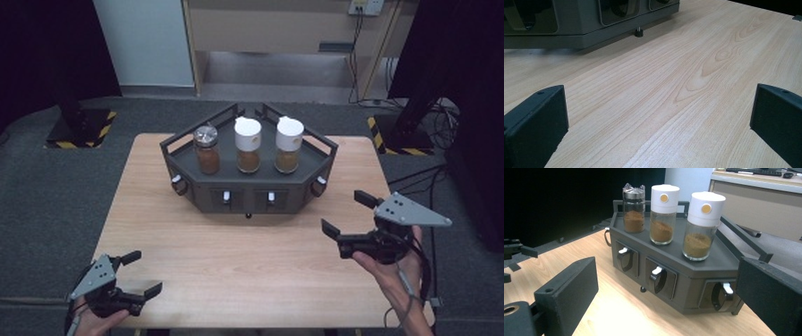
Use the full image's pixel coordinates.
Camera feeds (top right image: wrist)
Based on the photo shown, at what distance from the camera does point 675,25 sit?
473 mm

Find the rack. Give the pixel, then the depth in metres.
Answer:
[577, 21], 0.262 metres

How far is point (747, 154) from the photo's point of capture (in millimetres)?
198

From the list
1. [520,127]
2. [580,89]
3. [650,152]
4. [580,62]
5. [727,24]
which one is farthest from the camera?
[727,24]

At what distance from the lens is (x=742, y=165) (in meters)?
0.19

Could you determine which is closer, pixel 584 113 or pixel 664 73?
pixel 584 113

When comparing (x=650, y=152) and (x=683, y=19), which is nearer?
(x=650, y=152)

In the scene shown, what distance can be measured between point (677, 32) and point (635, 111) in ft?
0.88

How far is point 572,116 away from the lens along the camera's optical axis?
206mm

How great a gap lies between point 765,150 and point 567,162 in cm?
18.9

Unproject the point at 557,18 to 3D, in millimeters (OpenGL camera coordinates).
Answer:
(-132, 91, -256)

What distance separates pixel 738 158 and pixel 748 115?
0.07m

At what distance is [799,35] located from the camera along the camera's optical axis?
0.51 meters

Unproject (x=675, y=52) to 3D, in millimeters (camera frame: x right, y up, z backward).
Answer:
(40, 58, -357)

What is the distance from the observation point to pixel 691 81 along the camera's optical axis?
0.29 meters

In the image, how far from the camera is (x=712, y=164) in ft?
0.60

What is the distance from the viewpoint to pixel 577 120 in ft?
0.66

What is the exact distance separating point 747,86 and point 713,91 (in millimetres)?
58
